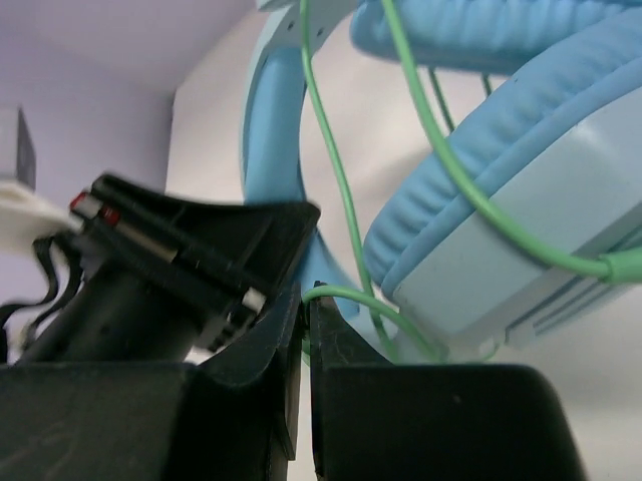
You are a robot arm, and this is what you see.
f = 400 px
Query: Give me the range from the camera to the spot at pixel 340,201. Answer in cm.
Result: 35.5 centimeters
Query: From the camera, how far is the spot at pixel 496,42 in cm?
Result: 11.6 centimeters
Query: distance camera the spot at pixel 541,193
Answer in cm.
Result: 8.8 centimeters
Query: How much further away from here is the spot at pixel 111,207 than the spot at pixel 482,24 in cm?
Result: 5.7 centimeters
Query: Please tell me the depth of the spot at pixel 104,300 as seen from the camera. Answer in cm.
Result: 15.8 centimeters
Query: Give me the direct distance from the spot at pixel 111,207 to the spot at pixel 104,300. Answer in cm.
Result: 4.1 centimeters
Query: What's the camera's distance to the spot at pixel 484,168 in cm?
Result: 9.3 centimeters
